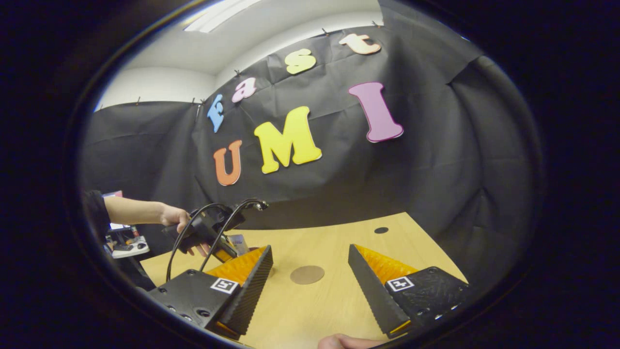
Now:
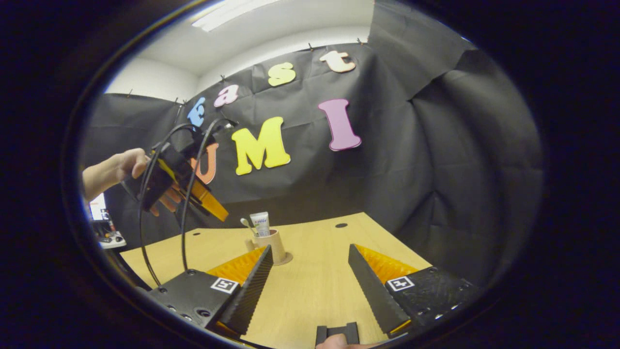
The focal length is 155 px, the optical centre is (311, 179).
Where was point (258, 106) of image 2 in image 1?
[279, 97]
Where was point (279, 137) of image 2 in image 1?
[307, 129]
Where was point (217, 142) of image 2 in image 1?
[240, 139]
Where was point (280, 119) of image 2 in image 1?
[305, 109]
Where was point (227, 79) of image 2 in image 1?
[242, 73]
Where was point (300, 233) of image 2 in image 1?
[335, 242]
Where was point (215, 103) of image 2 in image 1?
[233, 99]
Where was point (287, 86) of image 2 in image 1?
[309, 72]
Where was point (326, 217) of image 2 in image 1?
[364, 220]
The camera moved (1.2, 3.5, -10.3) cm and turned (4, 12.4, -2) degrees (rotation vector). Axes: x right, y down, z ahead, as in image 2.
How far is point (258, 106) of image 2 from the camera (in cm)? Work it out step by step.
Match in image 1: (279, 97)
Lens distortion: too large to triangulate
Depth by eye: about 84.1 cm
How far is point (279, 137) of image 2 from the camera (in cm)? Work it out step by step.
Match in image 1: (307, 129)
Lens distortion: too large to triangulate
Depth by eye: about 77.2 cm
